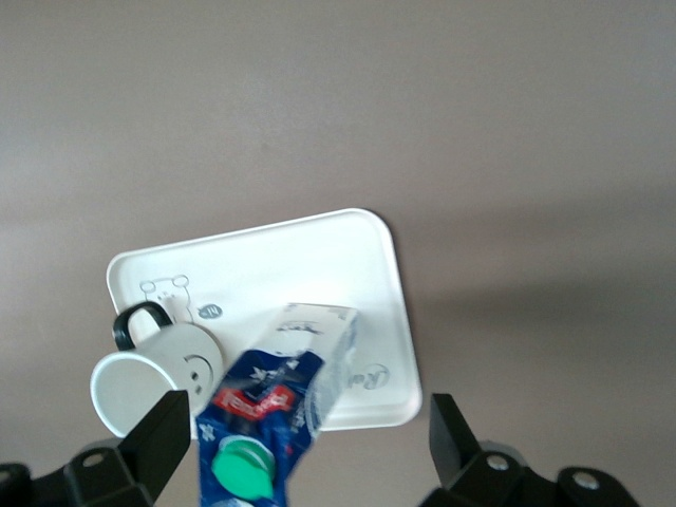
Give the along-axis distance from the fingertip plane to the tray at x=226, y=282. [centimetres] 25.4 centimetres
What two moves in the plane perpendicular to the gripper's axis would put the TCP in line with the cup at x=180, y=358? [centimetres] left: 13.5 centimetres; down: 6.0 centimetres
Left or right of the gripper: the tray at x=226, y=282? left
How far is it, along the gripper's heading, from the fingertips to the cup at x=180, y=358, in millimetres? 207 millimetres
